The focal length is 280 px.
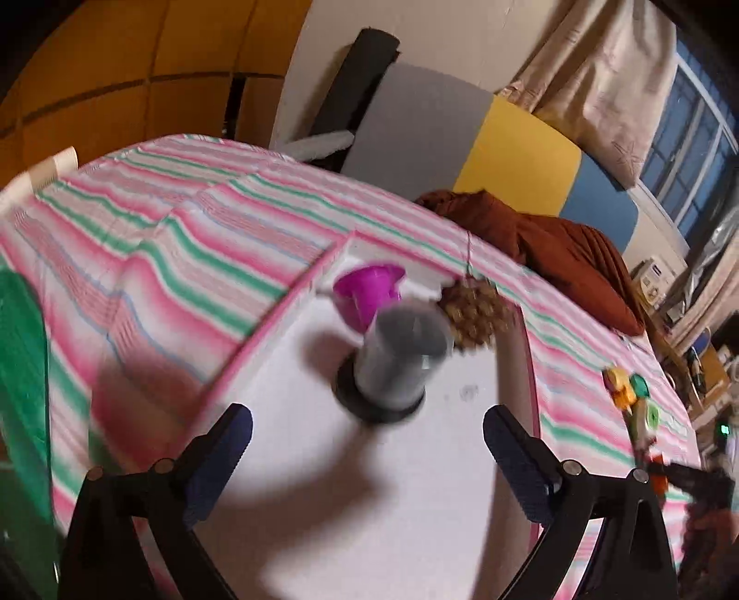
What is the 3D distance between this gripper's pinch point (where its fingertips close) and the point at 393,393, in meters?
0.026

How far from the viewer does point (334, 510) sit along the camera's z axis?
0.124 m

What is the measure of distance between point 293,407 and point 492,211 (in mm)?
432

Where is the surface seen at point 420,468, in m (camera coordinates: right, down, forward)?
(0.032, 0.088, 0.153)

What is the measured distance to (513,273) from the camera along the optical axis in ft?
1.289

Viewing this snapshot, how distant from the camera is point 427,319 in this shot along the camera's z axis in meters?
0.148

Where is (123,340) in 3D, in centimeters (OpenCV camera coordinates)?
(-15.8, 1.2, 13.4)

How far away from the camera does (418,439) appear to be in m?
0.167

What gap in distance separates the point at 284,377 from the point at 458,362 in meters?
0.138

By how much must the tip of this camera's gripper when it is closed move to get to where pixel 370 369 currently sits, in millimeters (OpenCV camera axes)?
(2, -10, 21)

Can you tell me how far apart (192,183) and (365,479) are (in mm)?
415

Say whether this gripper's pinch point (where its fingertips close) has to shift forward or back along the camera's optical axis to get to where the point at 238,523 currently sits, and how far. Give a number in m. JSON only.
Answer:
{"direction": "back", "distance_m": 0.027}

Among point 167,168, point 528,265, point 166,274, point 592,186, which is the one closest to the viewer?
point 166,274

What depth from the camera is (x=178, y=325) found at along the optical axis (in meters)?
0.173

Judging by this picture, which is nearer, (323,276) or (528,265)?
(323,276)

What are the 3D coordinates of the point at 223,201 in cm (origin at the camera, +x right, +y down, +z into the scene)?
(-17.5, -14.8, 29.2)

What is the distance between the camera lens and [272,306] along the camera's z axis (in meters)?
0.213

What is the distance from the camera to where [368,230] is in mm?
335

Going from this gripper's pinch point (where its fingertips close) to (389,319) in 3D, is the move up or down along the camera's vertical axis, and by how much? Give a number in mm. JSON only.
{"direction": "up", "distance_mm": 36}

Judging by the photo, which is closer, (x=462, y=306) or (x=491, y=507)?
(x=491, y=507)

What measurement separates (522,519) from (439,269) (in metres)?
0.228

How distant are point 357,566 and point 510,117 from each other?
111.2 centimetres

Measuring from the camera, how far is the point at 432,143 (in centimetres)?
78.7

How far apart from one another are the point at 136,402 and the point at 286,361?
0.343 ft

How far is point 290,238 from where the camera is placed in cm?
27.8

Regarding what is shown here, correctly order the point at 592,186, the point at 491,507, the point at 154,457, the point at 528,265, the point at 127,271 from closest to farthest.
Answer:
the point at 154,457 < the point at 491,507 < the point at 127,271 < the point at 528,265 < the point at 592,186

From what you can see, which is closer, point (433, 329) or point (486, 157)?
point (433, 329)
